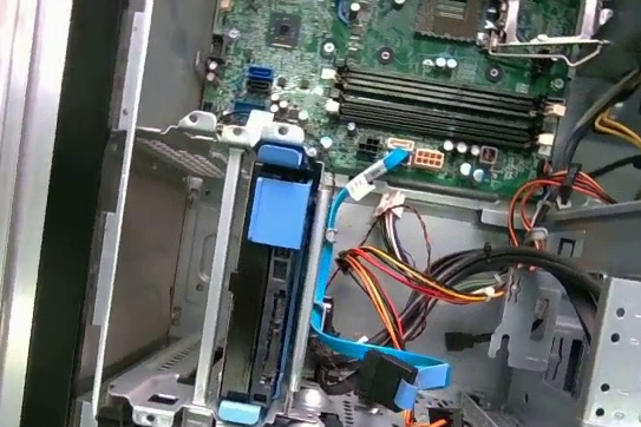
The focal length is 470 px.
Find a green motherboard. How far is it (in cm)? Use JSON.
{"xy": [378, 66], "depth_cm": 32.0}
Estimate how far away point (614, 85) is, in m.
0.31
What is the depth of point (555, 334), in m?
0.31
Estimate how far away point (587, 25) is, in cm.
29.2
